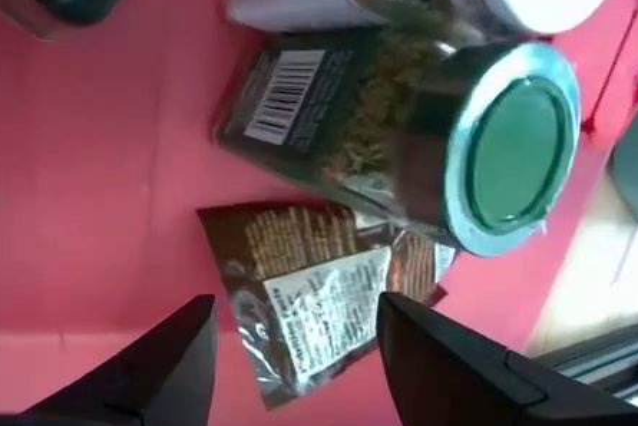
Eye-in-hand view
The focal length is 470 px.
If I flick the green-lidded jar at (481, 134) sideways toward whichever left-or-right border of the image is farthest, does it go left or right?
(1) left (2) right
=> 1
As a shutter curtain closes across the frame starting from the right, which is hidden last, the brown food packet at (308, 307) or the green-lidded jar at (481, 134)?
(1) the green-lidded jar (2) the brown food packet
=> 2
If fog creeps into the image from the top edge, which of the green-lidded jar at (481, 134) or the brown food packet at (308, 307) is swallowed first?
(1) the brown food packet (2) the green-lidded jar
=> 2
